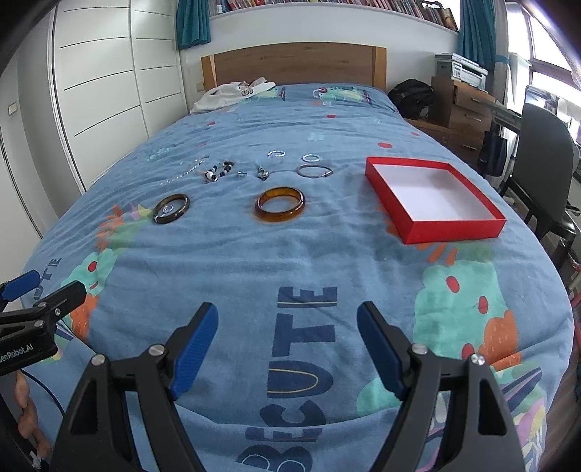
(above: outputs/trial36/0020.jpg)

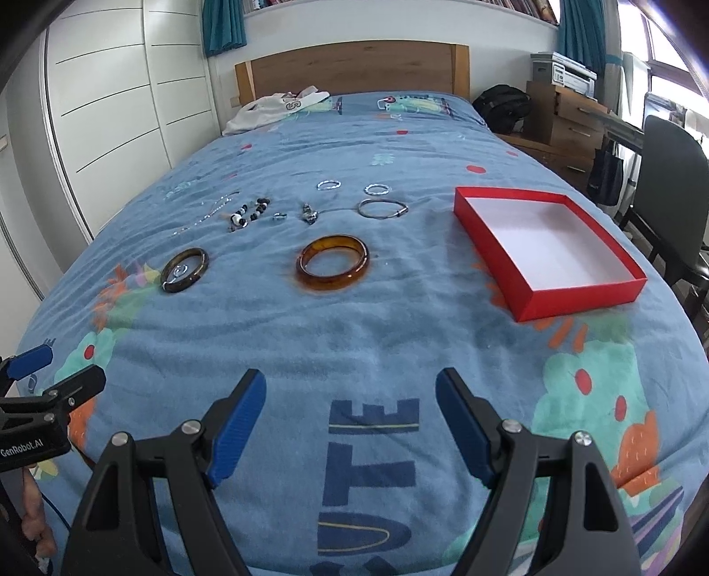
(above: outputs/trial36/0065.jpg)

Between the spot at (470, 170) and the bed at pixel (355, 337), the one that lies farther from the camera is the spot at (470, 170).
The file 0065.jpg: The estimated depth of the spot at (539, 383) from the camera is 16.6 cm.
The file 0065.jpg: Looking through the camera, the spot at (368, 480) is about 14.2 cm away.
